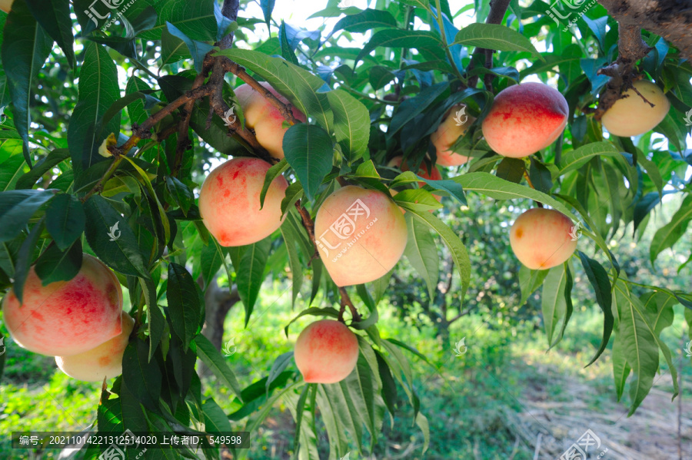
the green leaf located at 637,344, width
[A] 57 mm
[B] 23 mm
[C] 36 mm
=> [C] 36 mm
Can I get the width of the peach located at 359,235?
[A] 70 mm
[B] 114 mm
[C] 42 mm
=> [A] 70 mm
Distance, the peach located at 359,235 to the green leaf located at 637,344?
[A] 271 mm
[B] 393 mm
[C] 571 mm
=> [B] 393 mm
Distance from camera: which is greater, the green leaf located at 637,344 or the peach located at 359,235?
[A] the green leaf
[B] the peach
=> [A] the green leaf
